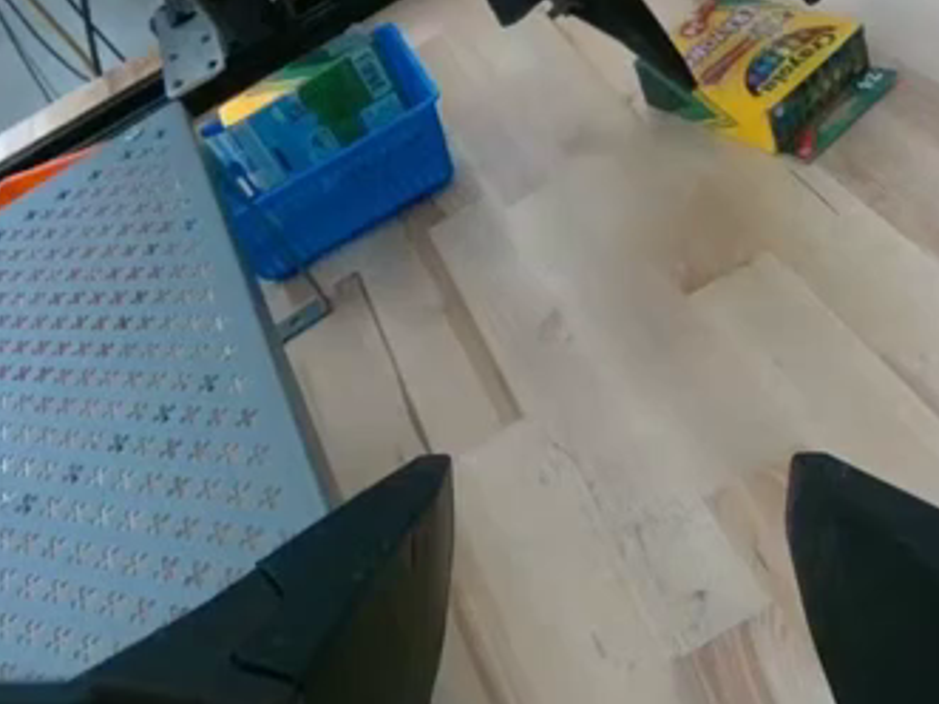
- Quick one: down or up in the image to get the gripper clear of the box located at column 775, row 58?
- down
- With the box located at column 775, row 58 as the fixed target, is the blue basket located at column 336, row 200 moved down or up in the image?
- up
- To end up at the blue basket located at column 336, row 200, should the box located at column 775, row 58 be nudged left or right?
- left
